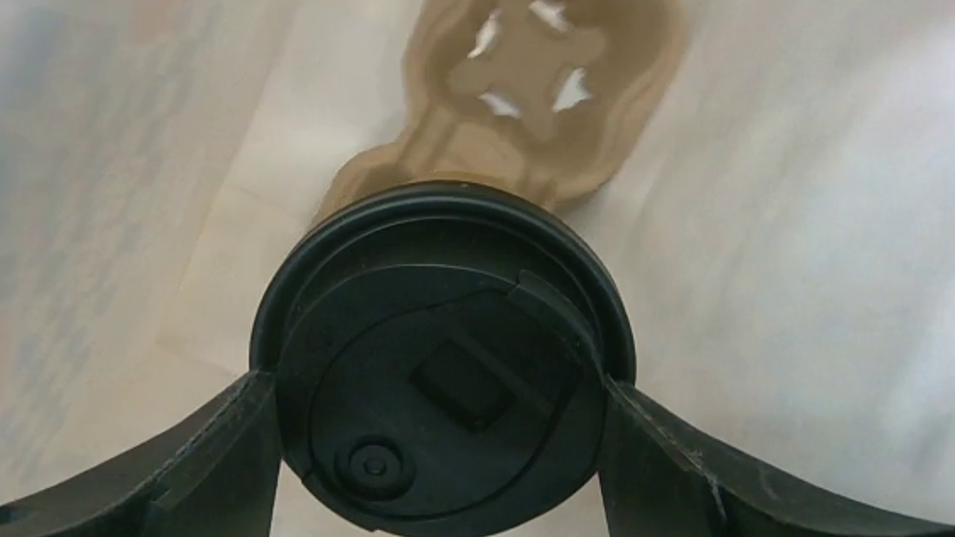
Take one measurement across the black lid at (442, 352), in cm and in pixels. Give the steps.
Physical span ≈ 8.0 cm
Endpoints: (385, 193), (506, 527)
Span in pixels = √((506 - 385)² + (527 - 193)²) = 355 px
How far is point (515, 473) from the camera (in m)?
0.148
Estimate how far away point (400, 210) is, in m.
0.138
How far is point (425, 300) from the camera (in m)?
0.131
